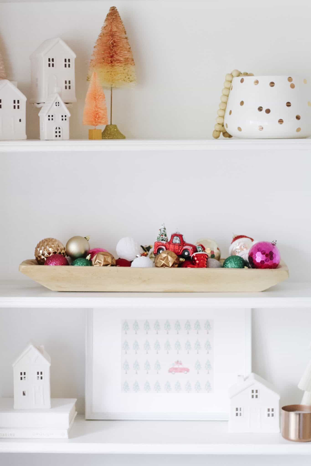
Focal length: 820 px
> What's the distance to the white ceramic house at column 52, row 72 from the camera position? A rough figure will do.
197 centimetres
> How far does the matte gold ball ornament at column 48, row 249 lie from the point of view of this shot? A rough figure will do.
196 centimetres
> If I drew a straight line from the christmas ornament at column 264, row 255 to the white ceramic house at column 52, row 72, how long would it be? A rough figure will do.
67 centimetres
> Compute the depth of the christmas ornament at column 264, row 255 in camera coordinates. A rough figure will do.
191 centimetres
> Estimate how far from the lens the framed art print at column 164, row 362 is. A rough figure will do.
210 centimetres
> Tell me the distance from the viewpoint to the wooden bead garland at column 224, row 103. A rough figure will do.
197 centimetres
